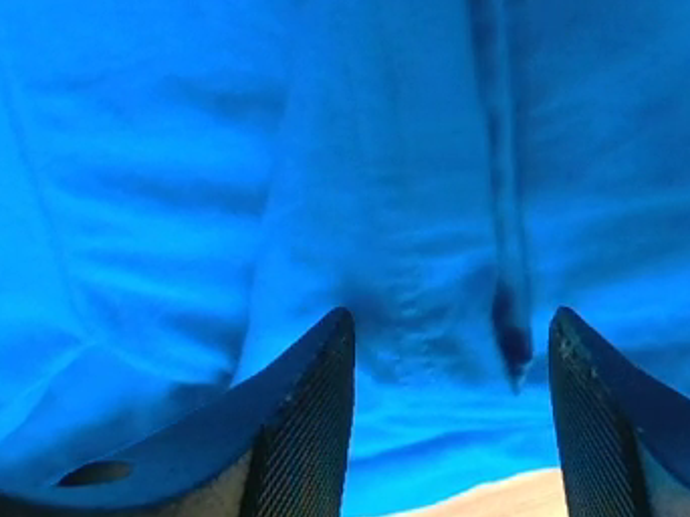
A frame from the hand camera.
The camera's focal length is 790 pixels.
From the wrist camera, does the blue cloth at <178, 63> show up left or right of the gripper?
Left
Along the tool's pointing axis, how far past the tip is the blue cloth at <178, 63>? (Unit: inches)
0.9 inches
